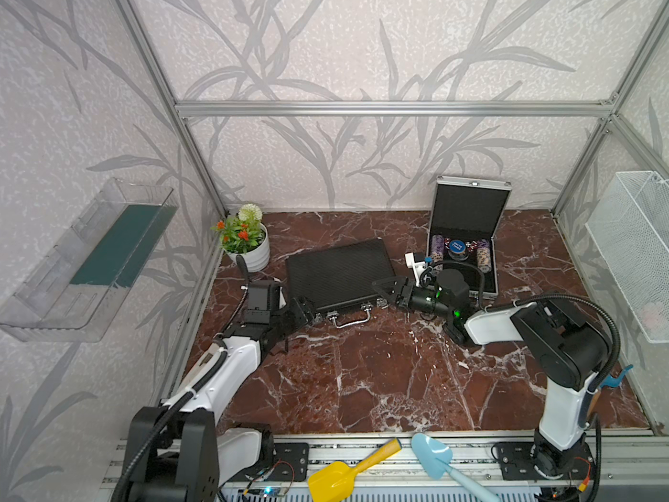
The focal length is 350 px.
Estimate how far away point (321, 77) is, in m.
0.918
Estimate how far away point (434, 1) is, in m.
0.788
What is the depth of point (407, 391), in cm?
84.9
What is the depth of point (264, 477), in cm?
72.0
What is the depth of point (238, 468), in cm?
57.3
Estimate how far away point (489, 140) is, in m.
1.066
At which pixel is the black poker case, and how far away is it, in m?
(346, 277), 1.001 m
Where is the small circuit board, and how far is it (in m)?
(274, 490), 0.718 m
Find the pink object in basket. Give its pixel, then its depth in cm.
(649, 312), 75.3 cm
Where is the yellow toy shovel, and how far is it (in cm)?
(331, 484), 72.0 cm
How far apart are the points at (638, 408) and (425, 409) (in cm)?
50.5
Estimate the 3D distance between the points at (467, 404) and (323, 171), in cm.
79.0
